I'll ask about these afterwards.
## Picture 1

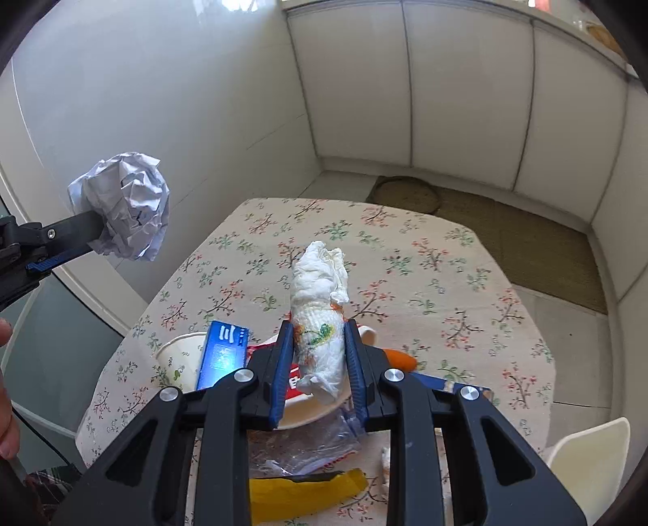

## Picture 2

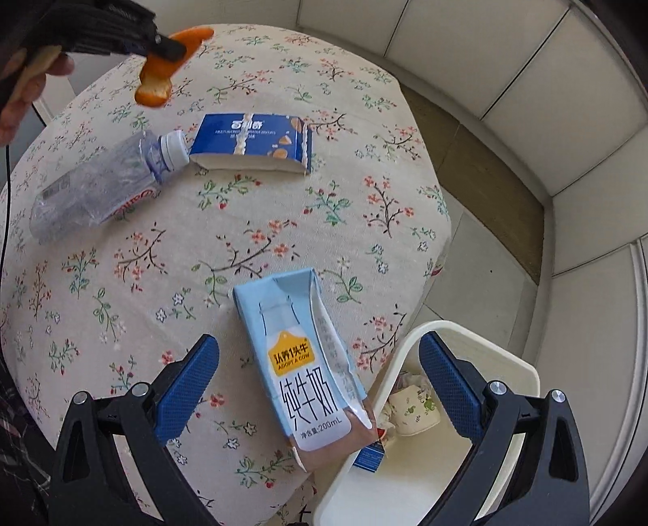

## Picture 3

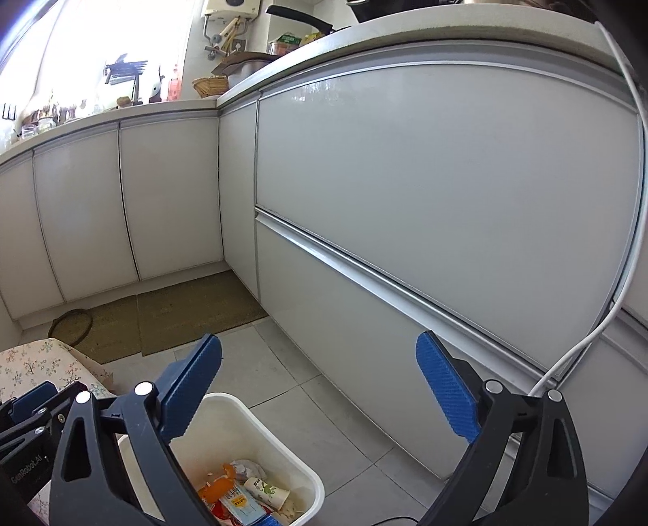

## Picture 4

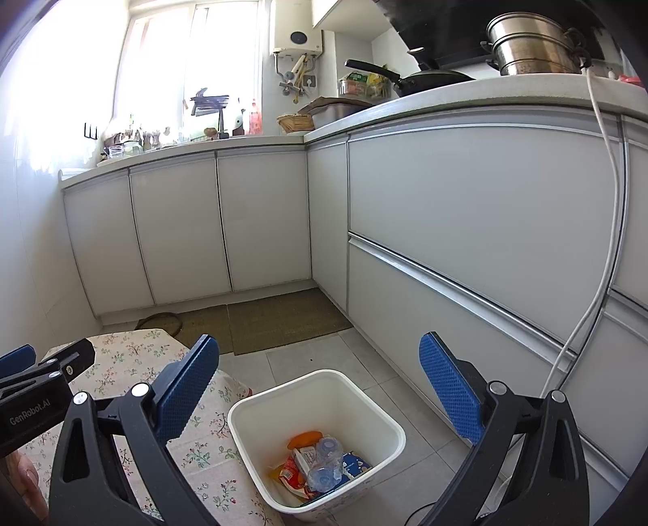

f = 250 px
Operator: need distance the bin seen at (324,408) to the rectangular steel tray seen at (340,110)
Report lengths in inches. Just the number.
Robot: 36.2
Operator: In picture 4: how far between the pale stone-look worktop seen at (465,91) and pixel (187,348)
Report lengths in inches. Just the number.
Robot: 30.0
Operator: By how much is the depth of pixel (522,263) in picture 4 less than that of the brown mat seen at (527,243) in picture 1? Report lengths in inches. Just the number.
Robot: 13.0
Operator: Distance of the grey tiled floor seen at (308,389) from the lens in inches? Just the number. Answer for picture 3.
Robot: 24.3
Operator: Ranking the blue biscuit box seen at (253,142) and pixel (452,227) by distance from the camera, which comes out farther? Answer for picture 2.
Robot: pixel (452,227)
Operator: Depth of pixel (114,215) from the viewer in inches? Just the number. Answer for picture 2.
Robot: 6.4
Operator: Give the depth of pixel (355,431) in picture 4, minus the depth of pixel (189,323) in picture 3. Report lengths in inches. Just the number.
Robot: -14.8
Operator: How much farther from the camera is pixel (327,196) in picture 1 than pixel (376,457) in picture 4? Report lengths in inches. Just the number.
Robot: 22.3
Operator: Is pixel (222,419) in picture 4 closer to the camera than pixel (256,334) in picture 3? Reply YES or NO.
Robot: YES.
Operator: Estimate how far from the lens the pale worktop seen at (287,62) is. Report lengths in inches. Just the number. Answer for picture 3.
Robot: 14.2
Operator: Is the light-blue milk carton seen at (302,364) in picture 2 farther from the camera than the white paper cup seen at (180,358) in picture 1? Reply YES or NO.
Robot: NO.
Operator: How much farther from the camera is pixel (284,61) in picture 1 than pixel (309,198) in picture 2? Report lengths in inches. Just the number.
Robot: 16.9
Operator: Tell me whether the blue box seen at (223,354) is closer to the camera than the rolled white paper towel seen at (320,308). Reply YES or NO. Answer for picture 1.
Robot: NO.
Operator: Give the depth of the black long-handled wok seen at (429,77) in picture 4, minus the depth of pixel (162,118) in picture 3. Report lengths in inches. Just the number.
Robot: -4.9
